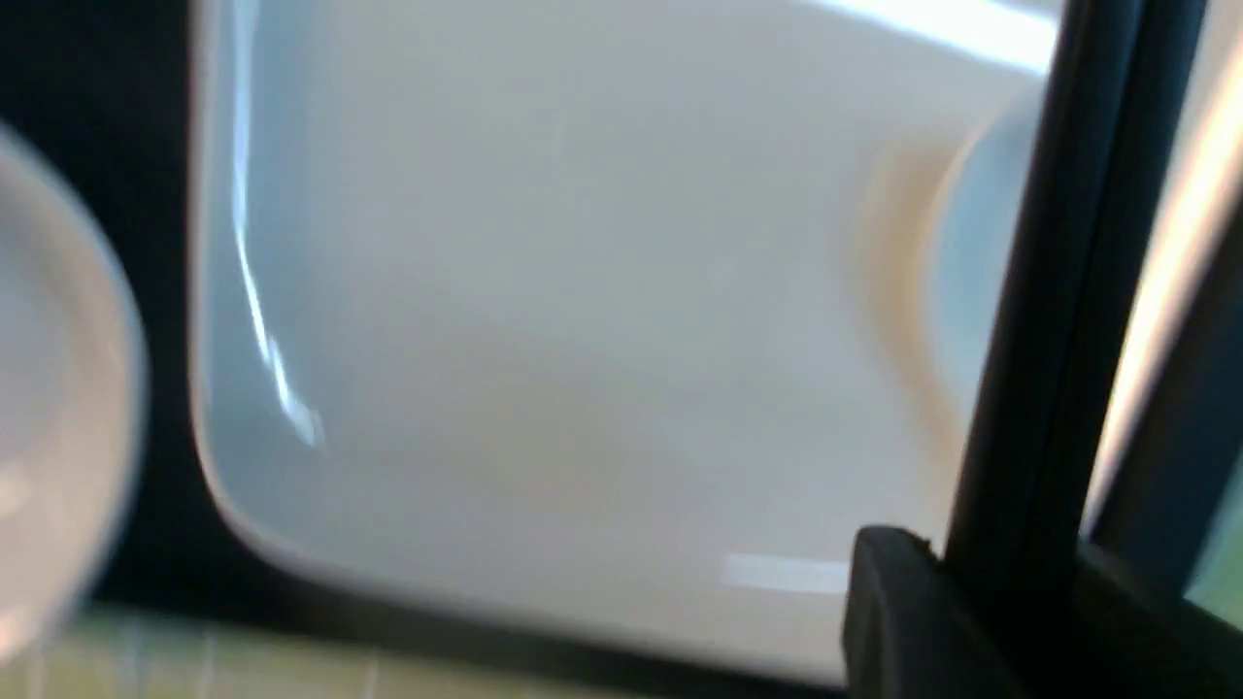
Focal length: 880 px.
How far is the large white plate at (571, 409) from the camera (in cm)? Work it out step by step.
Real span ~ 19.2 cm
Edges: (192, 329), (910, 340)
Span in pixels = sqrt((910 - 192)**2 + (340 - 329)**2) = 718 px
Distance from the camera = focal length * real span / span in pixels = 880 * 19.2 / 718 = 23.5 cm
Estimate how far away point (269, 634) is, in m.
0.262
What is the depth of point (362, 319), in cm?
23.8
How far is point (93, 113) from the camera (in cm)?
21.8
